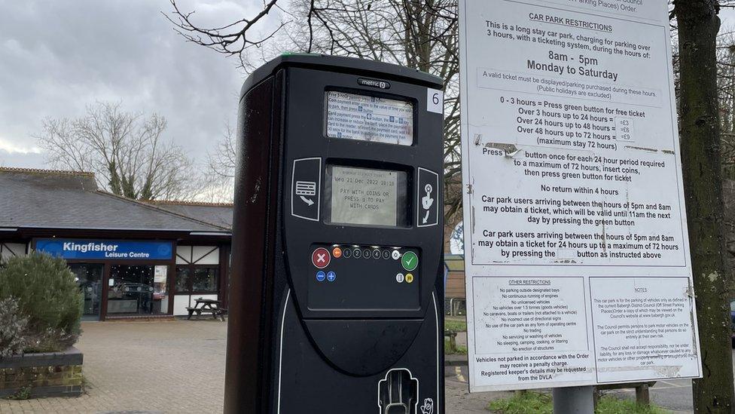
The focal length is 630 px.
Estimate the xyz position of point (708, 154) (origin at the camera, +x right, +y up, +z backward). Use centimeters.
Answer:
(172, 26, -317)

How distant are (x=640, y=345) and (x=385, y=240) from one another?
36.9 inches

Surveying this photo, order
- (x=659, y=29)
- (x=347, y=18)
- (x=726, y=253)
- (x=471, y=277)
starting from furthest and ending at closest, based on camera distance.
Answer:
(x=347, y=18)
(x=726, y=253)
(x=659, y=29)
(x=471, y=277)

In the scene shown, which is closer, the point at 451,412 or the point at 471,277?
the point at 471,277

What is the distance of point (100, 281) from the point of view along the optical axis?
21.7m

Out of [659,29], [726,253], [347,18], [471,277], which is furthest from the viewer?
[347,18]

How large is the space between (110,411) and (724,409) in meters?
6.65

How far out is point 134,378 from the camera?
33.4ft

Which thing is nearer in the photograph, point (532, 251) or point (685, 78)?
point (532, 251)

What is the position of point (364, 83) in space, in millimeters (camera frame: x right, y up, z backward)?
(-9, 406, -2074)

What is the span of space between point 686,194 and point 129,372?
9.95m

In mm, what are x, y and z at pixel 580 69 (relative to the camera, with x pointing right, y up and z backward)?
(744, 479, -2205)

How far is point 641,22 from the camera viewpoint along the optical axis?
2.36m

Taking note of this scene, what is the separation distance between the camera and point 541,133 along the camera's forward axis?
2.10 m

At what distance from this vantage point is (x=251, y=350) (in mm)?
2012

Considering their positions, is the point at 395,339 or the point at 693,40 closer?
the point at 395,339

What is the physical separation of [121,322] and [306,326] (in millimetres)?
21690

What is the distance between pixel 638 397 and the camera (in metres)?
7.48

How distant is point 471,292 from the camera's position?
1953 millimetres

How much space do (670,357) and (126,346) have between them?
47.7ft

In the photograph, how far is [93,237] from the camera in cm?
2130

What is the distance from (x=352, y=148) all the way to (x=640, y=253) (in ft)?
3.44

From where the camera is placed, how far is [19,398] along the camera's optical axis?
787cm
